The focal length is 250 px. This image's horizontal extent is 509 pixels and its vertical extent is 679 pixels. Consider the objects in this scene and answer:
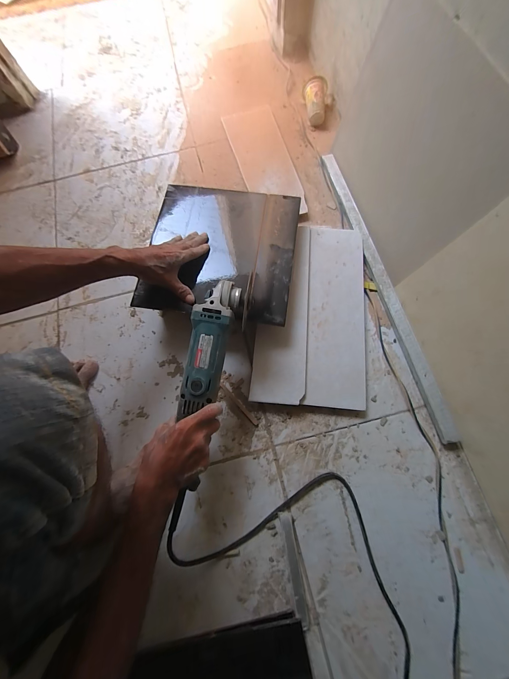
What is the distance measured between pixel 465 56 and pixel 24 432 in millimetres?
689

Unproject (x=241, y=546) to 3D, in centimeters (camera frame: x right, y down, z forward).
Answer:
(-2.3, 36.5, 44.6)

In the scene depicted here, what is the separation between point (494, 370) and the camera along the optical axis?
0.400 m

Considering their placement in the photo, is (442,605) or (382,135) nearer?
(442,605)

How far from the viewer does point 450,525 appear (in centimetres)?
44.0

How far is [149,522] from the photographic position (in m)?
0.298

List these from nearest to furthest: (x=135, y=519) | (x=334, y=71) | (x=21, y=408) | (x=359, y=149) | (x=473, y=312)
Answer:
(x=21, y=408), (x=135, y=519), (x=473, y=312), (x=359, y=149), (x=334, y=71)

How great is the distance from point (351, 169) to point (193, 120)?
0.500 metres

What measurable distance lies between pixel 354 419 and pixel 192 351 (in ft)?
1.104

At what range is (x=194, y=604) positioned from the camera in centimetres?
42.4

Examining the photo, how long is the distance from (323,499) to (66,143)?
114.3cm

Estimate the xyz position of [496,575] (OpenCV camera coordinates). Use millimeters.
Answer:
(400, 390, 419)

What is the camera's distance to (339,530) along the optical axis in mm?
447

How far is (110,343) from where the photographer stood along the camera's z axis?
21.91 inches

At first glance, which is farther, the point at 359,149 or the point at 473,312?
the point at 359,149

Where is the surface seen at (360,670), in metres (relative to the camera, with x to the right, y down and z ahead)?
(0.165, 0.516, 0.395)

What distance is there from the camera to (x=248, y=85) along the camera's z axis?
79.3 centimetres

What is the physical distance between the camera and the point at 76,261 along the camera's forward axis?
1.173 ft

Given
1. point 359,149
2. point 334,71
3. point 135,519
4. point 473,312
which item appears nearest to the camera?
point 135,519

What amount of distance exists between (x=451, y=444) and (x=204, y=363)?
48.1 cm

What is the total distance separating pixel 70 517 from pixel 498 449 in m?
0.571

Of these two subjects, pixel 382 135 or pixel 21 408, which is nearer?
pixel 21 408

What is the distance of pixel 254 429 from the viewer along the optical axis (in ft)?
1.622
